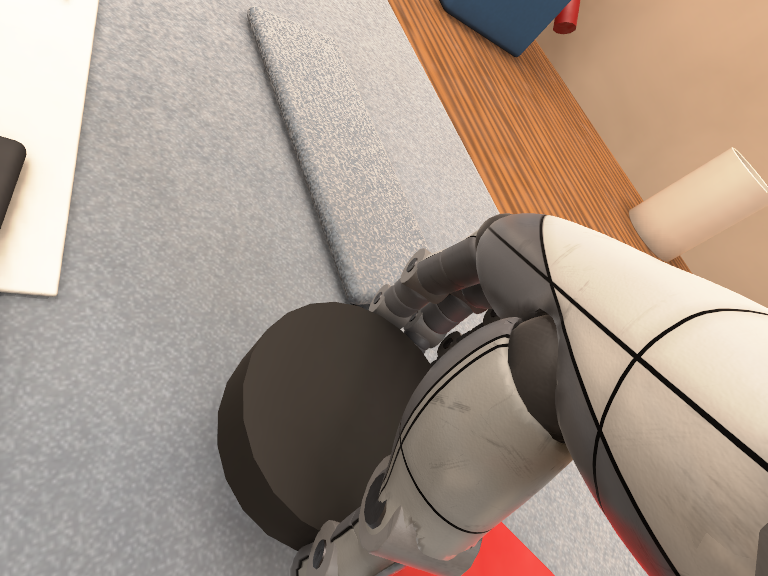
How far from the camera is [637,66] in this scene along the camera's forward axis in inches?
47.56

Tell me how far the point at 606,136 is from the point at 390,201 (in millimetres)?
1168

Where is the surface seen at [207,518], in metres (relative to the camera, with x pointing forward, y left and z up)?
(0.186, 0.072, -0.094)

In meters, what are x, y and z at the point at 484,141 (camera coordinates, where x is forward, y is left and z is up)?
(0.626, -0.138, 0.202)

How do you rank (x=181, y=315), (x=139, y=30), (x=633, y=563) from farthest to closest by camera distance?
(x=633, y=563) → (x=139, y=30) → (x=181, y=315)

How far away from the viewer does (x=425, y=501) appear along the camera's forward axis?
93 mm

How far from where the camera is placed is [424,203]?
40.2cm

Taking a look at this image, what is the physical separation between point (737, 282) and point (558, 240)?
4.075 ft

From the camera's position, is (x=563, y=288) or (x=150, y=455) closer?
(x=563, y=288)

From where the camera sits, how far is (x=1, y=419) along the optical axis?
164 millimetres

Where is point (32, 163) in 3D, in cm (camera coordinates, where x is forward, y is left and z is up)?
(21.4, 16.5, 5.9)

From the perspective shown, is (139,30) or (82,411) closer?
(82,411)

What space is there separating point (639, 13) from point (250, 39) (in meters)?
1.25

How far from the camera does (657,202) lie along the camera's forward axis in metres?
0.81

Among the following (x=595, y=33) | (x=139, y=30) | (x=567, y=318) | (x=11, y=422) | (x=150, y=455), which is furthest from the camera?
(x=595, y=33)

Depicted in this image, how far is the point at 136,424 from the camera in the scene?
18.8cm

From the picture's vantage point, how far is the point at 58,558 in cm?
15.4

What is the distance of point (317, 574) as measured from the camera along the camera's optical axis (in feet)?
0.41

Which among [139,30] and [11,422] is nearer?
[11,422]

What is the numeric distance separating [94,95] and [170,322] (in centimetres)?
14.5

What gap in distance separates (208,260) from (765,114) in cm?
127.6

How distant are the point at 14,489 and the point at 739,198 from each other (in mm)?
920

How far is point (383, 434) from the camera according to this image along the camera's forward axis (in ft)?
0.55
